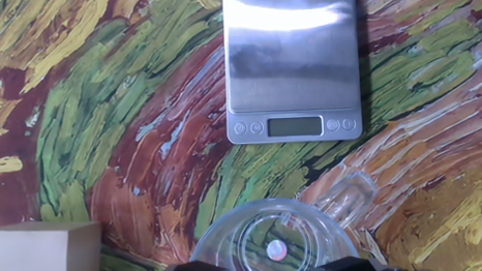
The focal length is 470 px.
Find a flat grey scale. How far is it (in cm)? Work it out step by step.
Pixel: (292, 60)
Edge pixels: (224, 65), (358, 60)
Apparent span = sqrt((358 - 224)**2 + (65 - 60)**2) = 134 px
Physical span ~ 10.5 cm
Distance = focal length * physical span / apparent span = 470 * 10.5 / 134 = 36.8 cm
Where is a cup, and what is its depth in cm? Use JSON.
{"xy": [276, 244], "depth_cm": 35.8}
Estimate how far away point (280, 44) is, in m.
0.37
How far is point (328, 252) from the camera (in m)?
0.34
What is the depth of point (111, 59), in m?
0.37
